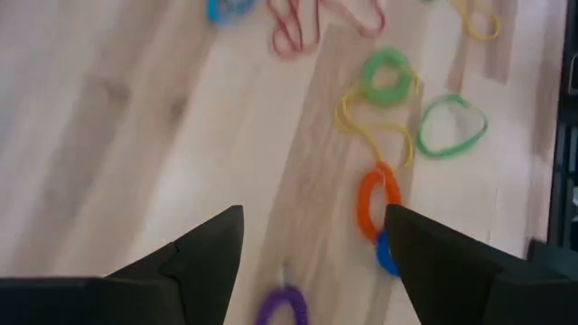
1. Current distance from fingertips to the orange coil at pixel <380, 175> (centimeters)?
14.1 centimeters
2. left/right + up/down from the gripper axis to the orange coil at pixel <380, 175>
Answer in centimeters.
right: 6.2 centimeters / down: 3.3 centimeters
